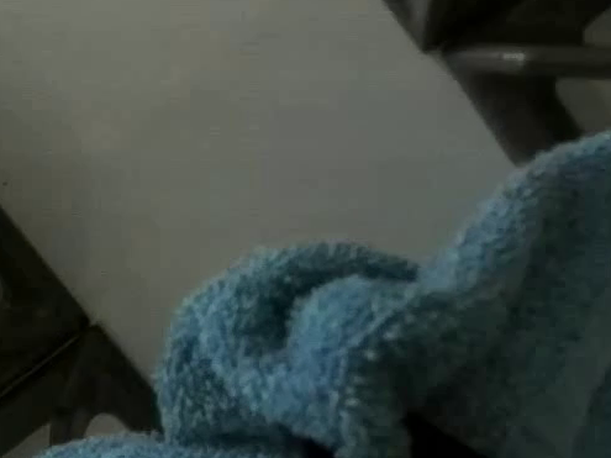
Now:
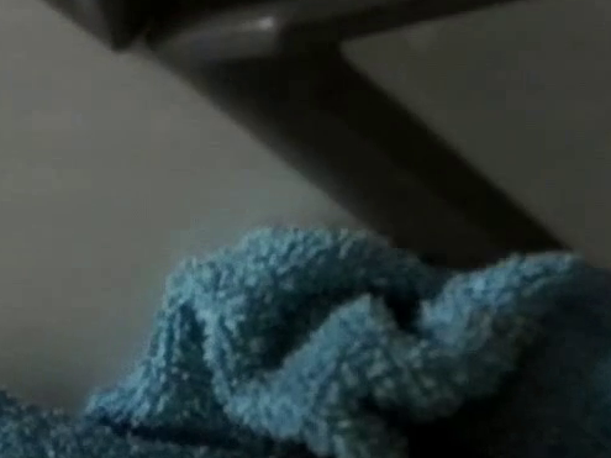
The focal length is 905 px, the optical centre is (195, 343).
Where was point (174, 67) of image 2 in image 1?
[454, 71]
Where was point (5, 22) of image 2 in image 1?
[363, 19]
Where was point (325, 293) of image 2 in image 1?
moved
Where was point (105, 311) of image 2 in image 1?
[356, 211]
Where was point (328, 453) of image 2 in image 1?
on the gripper
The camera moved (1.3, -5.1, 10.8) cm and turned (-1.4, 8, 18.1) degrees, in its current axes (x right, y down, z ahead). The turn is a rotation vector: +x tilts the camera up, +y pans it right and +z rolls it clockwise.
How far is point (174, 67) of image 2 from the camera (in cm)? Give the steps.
Same point in image 1: (454, 71)
Lens distortion: small
Without the rotation = (454, 71) rotated by (1.4, -8, -18.1) degrees = (227, 7)
Disparity in y = 7 - 67 = -60 px
Pixels from centre = 7 - 343 = -336 px
Depth = (focal length · move down - pixels from centre · move ahead) / disparity = (905 · (-5.1) - (-336) · 10.8) / (-60) = (-4615.5 - (-3628.8)) / (-60) = -986.7 / (-60) = 16.4 cm
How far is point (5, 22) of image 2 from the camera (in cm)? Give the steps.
Same point in image 1: (363, 19)
Lens distortion: small
Without the rotation = (363, 19) rotated by (1.4, -8, -18.1) degrees = (126, -20)
Disparity in x = 126 - 5 = 121 px
Pixels from centre = 126 - 195 = -69 px
Depth = (focal length · move right - pixels from centre · move ahead) / disparity = (905 · 1.3 - (-69) · 10.8) / 121 = (1176.5 - (-745.2)) / 121 = 1921.7 / 121 = 15.9 cm
